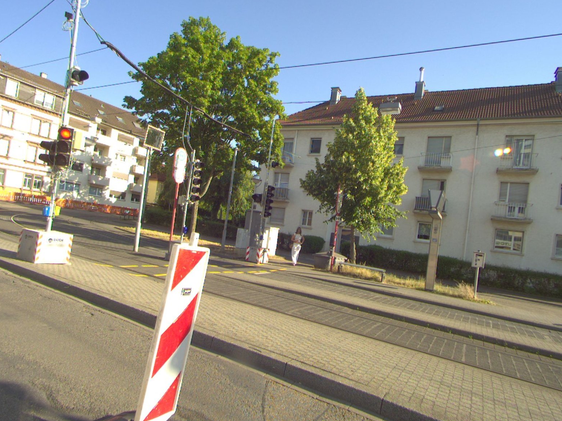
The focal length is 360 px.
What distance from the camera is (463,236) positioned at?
2365 cm

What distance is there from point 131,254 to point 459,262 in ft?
55.6

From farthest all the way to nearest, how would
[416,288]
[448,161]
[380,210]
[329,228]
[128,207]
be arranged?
[128,207] > [329,228] > [448,161] > [380,210] > [416,288]

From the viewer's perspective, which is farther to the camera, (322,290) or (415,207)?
(415,207)

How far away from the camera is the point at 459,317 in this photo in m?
9.54

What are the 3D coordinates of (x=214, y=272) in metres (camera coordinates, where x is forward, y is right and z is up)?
(10.57, -1.99, -1.79)

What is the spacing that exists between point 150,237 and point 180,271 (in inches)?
401

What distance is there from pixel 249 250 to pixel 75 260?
25.3 ft

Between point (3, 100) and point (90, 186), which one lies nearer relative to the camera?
point (3, 100)

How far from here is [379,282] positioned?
13.9 m

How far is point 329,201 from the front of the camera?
1522 cm

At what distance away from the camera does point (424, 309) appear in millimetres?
9886

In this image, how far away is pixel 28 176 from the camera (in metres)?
48.0

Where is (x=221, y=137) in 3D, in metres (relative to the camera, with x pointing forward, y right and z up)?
(20.04, -3.36, 3.93)

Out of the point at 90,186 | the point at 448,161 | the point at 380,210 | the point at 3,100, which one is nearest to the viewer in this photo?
the point at 380,210

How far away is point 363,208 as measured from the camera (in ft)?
51.2

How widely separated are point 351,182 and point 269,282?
6233 millimetres

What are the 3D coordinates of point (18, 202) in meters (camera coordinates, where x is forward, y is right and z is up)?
(37.03, -27.69, 0.79)

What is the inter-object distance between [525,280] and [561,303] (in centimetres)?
177

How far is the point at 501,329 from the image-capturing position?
28.5ft

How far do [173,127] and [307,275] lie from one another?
13540 millimetres

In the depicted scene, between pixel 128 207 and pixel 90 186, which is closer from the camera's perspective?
pixel 90 186

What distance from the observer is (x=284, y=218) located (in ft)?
99.4
